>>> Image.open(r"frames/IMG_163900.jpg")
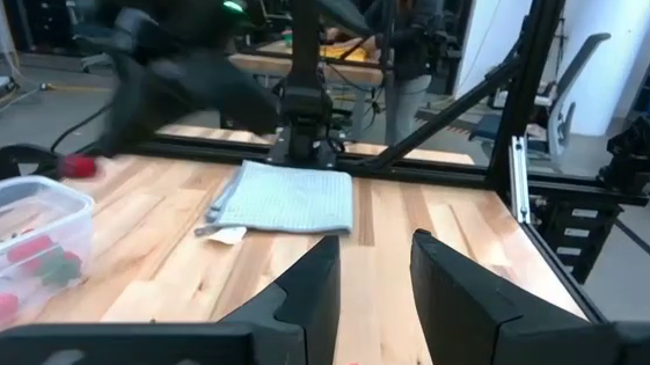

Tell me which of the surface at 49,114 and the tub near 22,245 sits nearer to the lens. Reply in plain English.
The tub near 22,245 is nearer the lens.
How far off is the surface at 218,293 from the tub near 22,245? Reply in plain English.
approx 0.18 meters
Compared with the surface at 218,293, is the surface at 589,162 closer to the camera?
No.
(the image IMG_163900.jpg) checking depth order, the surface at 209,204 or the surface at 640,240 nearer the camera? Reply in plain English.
The surface at 209,204 is nearer the lens.
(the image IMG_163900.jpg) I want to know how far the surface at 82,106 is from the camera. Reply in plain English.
Looks like 3.72 meters.
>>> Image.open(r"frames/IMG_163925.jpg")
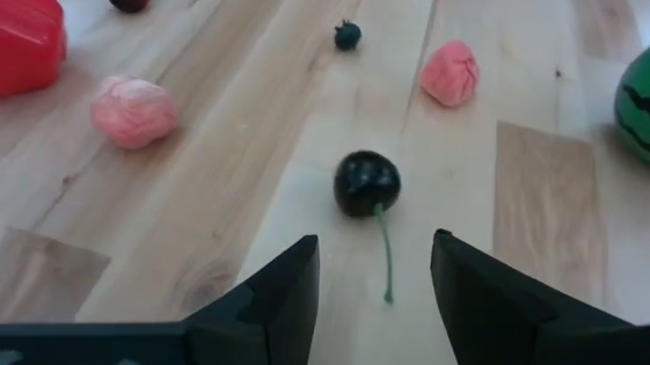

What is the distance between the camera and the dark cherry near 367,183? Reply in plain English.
About 0.13 meters.
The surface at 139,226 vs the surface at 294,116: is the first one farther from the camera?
No.
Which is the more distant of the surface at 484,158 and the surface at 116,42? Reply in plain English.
The surface at 116,42 lies farther out.
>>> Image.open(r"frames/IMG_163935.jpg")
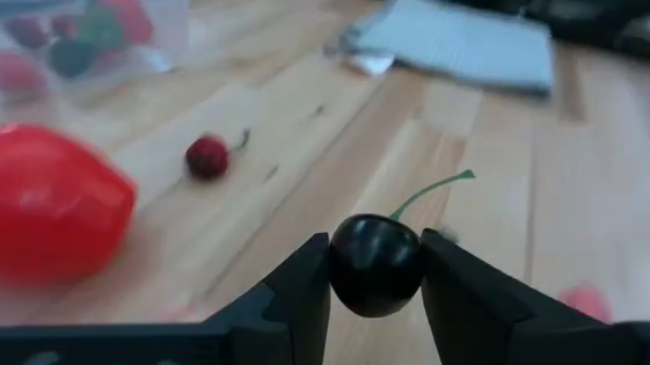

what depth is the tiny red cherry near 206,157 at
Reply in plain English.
About 0.20 meters.
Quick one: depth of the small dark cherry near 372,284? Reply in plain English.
About 0.09 meters.
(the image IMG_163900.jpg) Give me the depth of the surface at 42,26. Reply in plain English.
Its depth is about 4.88 meters.
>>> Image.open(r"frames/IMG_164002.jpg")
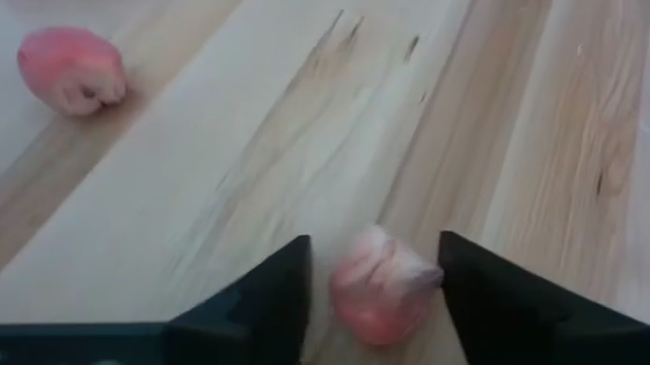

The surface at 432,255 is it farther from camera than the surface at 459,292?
Yes.
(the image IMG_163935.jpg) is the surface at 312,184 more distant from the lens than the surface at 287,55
No.
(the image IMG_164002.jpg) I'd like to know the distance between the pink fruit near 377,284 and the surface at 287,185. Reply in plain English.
Roughly 0.05 meters.
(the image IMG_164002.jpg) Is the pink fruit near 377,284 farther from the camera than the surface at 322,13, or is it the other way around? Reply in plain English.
The surface at 322,13 is farther.
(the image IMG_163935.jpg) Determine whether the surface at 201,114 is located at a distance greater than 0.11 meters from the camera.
Yes.
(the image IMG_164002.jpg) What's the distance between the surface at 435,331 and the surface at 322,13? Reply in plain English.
approx 0.14 meters
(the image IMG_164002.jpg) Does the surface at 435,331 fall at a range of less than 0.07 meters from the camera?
No.
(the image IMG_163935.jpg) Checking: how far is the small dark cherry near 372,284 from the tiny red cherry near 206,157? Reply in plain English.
My estimate is 0.13 meters.
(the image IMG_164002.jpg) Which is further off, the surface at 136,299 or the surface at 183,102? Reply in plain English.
My answer is the surface at 183,102.
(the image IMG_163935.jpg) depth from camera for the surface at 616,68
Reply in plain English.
Roughly 0.41 meters.
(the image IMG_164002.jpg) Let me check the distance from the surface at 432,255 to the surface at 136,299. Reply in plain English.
0.09 meters
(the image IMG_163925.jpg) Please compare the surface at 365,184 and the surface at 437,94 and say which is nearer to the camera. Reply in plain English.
It looks like the surface at 365,184 is nearer.
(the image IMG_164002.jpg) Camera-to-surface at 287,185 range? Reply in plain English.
About 0.13 meters.
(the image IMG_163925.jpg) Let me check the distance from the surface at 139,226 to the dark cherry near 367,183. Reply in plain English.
approx 0.09 meters
